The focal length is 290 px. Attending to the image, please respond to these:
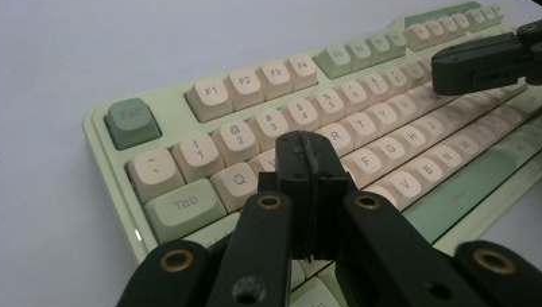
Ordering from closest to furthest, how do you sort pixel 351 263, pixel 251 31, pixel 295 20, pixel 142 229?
pixel 351 263
pixel 142 229
pixel 251 31
pixel 295 20

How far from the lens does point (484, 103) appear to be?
0.193 meters

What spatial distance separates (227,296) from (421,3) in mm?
397

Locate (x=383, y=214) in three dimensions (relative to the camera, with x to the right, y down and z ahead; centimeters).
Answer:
(2.6, 1.4, 6.7)

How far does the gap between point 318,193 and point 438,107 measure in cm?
15.4

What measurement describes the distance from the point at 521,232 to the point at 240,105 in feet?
0.606

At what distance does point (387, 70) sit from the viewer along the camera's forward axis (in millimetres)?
183

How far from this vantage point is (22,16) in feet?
0.659

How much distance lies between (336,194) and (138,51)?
0.609 ft

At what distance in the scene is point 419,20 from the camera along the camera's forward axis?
242 millimetres

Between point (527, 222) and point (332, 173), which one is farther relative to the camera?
point (527, 222)

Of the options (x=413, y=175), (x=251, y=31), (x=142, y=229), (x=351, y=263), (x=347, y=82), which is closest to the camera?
(x=351, y=263)

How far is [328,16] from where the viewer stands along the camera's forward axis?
0.279 metres

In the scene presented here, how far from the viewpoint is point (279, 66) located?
15.9cm

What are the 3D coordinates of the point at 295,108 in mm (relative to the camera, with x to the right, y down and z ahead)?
(13, -23, 148)

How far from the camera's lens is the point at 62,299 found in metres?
0.114

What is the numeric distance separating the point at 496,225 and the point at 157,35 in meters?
0.261

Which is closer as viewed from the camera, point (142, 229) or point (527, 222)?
point (142, 229)

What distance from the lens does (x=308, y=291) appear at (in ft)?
0.346

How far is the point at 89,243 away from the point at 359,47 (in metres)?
0.183

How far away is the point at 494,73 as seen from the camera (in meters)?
0.156

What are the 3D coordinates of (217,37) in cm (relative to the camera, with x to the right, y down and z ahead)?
(-4.2, -9.2, 22.9)

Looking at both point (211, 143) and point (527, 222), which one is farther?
point (527, 222)
